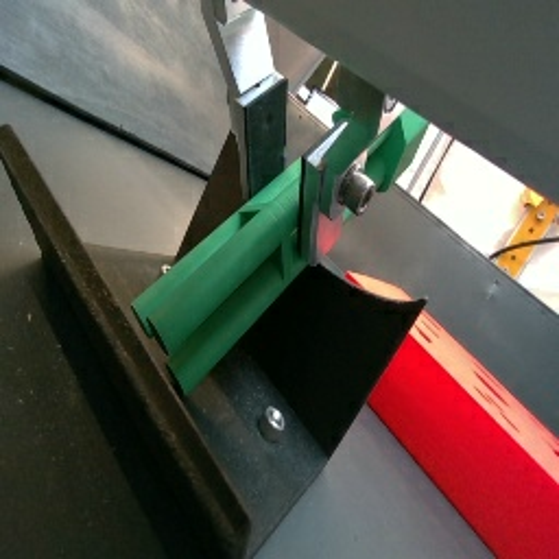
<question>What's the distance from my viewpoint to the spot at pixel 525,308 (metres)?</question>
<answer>0.483</answer>
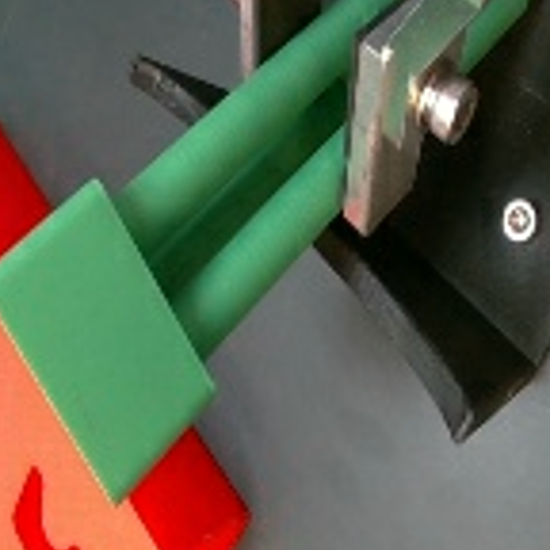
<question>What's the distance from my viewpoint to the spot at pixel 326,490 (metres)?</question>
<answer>0.225</answer>
